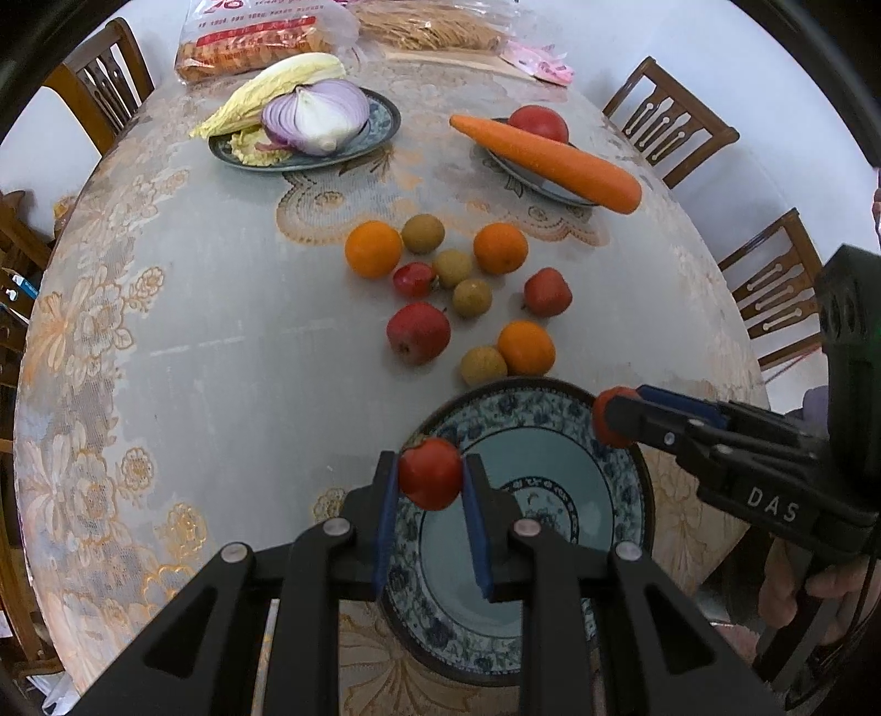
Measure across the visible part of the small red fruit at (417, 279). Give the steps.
Physical size ≈ 2.5 cm
Endpoints: (394, 287), (435, 274)
Apparent size = √((435 − 394)² + (287 − 274)²) = 43 px
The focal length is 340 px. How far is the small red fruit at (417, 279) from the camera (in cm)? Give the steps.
Depth = focal length × physical size ÷ apparent size = 340 × 2.5 ÷ 43 = 19.8 cm
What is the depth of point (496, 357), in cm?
17.9
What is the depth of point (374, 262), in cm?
18.2
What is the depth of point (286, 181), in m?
0.217
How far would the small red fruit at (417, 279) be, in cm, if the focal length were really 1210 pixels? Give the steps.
Depth = focal length × physical size ÷ apparent size = 1210 × 2.5 ÷ 43 = 70.3 cm
